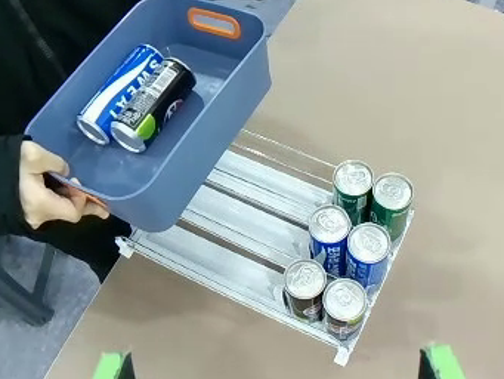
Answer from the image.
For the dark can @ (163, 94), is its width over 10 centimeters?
No.
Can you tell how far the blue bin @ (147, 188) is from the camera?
52.3 centimeters.
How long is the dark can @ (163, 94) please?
12.2 centimeters.
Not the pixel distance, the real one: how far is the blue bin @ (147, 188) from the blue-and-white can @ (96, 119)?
13.2 centimeters.
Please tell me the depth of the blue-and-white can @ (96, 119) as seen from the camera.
59.1 centimeters.
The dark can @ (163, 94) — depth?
60.4 centimeters.
